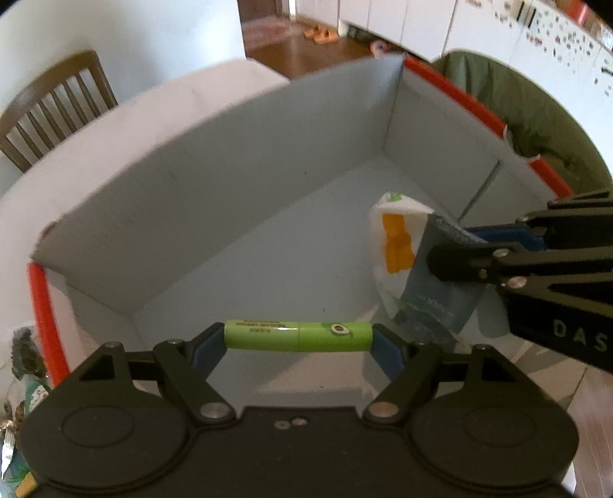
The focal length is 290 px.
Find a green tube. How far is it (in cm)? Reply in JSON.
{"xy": [241, 334], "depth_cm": 14.6}
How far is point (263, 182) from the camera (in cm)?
18.9
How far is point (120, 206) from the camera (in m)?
0.125
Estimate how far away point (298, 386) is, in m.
0.171
